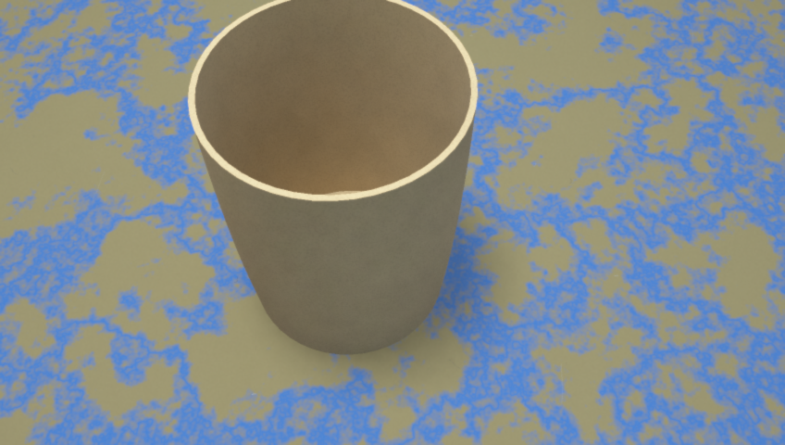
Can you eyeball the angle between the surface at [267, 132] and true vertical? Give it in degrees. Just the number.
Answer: 2
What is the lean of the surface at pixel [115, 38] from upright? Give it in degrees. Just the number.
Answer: 90
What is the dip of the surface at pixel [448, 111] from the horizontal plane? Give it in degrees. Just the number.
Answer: 89
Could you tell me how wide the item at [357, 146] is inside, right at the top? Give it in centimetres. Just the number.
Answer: 12.0
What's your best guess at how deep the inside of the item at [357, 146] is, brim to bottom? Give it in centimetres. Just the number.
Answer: 15.1
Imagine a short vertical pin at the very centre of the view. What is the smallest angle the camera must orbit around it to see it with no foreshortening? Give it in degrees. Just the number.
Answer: 56
